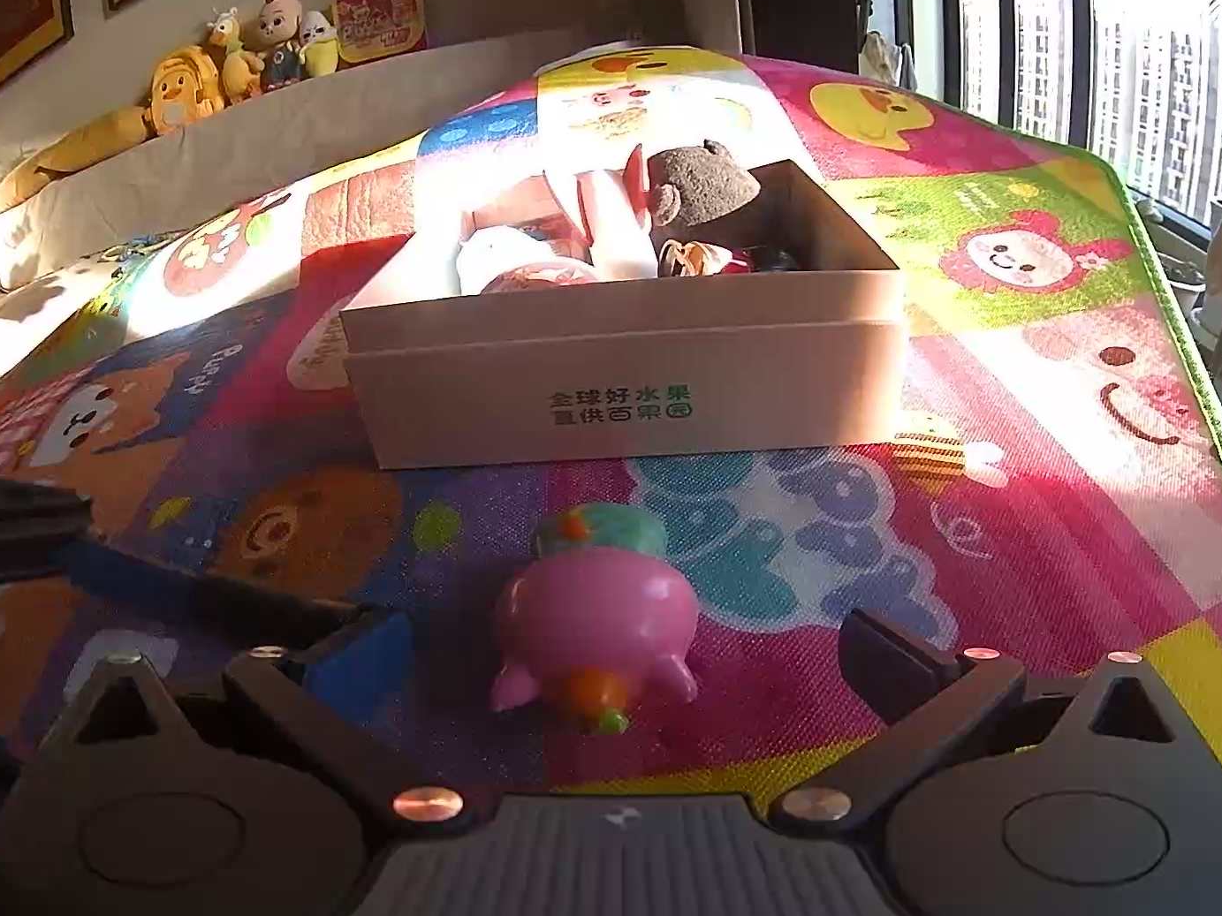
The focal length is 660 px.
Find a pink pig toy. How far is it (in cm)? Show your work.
Location: (595, 632)
Endpoints: (498, 630), (691, 644)
Size in the image = sqrt((691 - 498)**2 + (644 - 630)**2) = 194 px
Physical size ~ 4.5 cm
Depth = focal length * physical size / size in the image = 660 * 4.5 / 194 = 15.3 cm
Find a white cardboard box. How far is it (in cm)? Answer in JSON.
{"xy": [626, 380], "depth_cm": 22.2}
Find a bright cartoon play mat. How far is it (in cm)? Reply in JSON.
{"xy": [1055, 565], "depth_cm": 17.4}
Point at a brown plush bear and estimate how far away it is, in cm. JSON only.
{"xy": [702, 187], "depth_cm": 30.0}
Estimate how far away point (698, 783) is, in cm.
13.9
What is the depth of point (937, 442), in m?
0.232
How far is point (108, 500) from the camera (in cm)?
25.9
